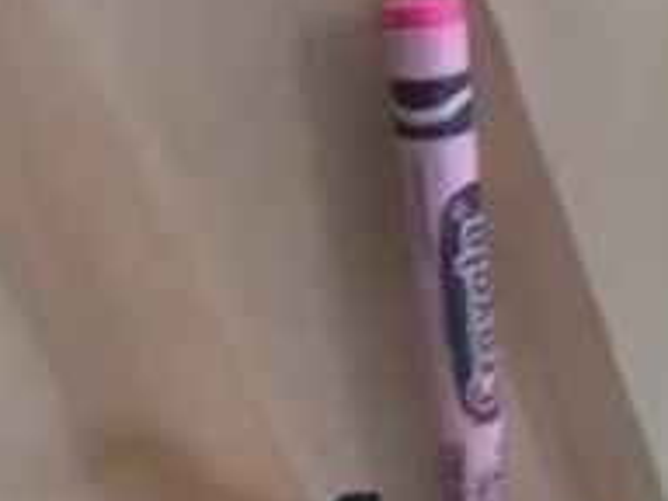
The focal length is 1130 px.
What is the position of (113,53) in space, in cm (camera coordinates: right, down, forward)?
(-2.5, -2.2, 13.5)

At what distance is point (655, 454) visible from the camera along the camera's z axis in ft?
0.466

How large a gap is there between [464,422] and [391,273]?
0.020 meters

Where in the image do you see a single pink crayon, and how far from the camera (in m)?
(454, 293), 0.130 m

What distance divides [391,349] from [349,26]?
0.040 m

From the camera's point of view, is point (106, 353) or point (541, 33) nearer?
point (541, 33)

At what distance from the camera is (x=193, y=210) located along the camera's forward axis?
0.458 feet

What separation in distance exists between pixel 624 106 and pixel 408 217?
0.090ft

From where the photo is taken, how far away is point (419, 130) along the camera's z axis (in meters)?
0.124

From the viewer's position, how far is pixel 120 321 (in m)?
0.146

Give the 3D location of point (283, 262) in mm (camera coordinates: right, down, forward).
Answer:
(-6, 2, 140)

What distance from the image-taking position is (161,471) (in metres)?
0.153

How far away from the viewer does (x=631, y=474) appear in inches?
5.66

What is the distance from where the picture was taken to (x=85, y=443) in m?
0.153

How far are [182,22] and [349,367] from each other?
4.6cm

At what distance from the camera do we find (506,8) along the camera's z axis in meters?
0.127

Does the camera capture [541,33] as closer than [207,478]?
Yes
